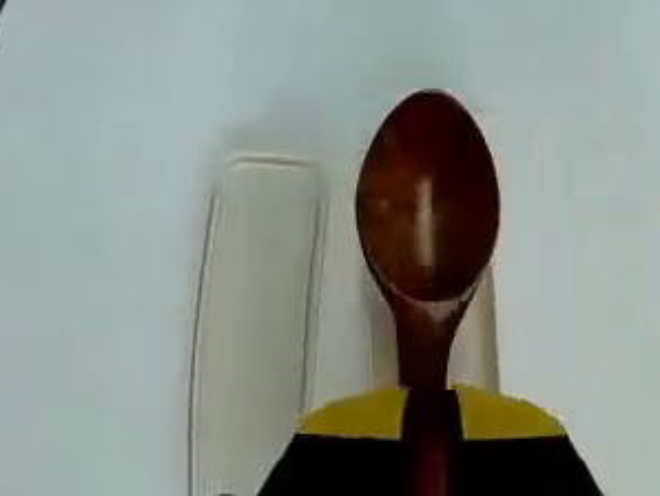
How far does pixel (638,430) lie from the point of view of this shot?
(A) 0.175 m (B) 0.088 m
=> (A) 0.175 m
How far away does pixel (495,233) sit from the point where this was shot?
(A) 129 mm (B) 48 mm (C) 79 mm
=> (A) 129 mm
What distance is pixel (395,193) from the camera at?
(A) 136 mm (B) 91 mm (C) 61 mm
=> (A) 136 mm
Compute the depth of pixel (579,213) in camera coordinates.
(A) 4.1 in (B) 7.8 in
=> (B) 7.8 in
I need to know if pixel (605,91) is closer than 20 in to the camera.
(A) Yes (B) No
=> (A) Yes
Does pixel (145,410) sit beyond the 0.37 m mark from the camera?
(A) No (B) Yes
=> (A) No
